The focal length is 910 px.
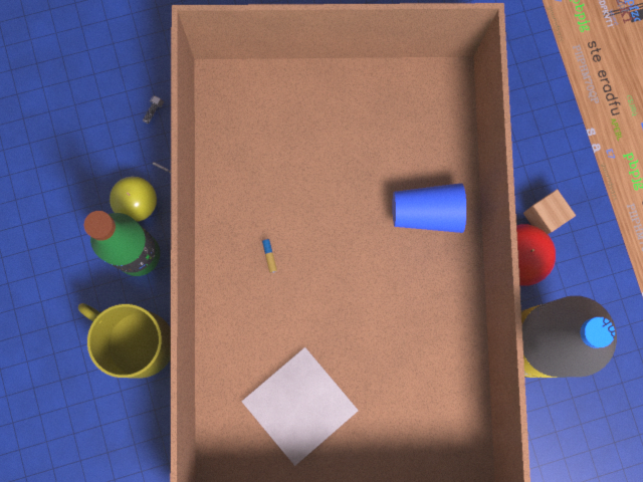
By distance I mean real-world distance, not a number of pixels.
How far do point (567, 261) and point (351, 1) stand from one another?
0.469 meters

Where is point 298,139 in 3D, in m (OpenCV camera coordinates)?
(-0.031, -0.139, 1.241)

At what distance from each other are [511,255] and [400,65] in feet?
1.148

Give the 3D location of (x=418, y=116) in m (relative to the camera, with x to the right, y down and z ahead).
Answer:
(0.133, -0.171, 1.249)

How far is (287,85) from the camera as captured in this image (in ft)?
4.110

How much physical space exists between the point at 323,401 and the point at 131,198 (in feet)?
1.179

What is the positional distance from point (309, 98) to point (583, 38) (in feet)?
3.020

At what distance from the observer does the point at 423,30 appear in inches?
45.86

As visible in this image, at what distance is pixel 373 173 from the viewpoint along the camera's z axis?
123.6 centimetres

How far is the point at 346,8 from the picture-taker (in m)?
1.095

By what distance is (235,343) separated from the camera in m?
1.198

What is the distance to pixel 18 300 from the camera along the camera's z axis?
1206 millimetres

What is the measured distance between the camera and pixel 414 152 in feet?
4.073

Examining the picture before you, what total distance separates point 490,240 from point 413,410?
24.4cm

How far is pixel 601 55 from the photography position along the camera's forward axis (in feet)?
6.312

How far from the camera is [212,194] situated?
1.228 m

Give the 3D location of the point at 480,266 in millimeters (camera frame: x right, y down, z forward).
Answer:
(214, 34, 1219)

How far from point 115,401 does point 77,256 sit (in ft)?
0.645
